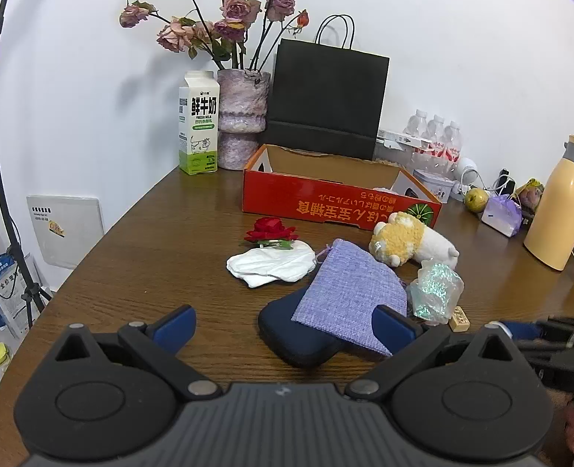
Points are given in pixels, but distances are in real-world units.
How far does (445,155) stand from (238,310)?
0.718m

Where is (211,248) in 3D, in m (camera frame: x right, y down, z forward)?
(-0.095, 0.019, 0.340)

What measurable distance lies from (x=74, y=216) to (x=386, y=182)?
1027mm

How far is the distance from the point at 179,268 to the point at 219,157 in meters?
0.405

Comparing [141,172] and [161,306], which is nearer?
[161,306]

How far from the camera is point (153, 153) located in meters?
0.715

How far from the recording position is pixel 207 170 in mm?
601

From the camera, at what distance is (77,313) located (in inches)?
8.14

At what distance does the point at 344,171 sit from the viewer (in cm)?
61.7

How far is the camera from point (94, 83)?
23.35 inches

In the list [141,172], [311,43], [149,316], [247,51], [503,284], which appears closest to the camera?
[149,316]

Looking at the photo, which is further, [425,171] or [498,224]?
[425,171]

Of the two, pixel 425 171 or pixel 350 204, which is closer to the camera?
pixel 350 204

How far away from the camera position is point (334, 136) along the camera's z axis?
0.601 meters

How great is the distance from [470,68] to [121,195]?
117.1cm

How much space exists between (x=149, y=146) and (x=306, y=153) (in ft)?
1.508

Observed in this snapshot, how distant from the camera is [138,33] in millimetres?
539

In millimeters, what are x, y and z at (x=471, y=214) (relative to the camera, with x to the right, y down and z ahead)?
(500, -54, 624)

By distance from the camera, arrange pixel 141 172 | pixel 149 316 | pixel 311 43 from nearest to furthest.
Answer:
pixel 149 316 < pixel 311 43 < pixel 141 172

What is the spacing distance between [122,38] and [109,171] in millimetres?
423

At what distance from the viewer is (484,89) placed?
2.002 ft

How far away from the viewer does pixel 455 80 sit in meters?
0.610

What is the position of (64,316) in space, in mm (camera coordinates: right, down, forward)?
(-221, 81, 199)
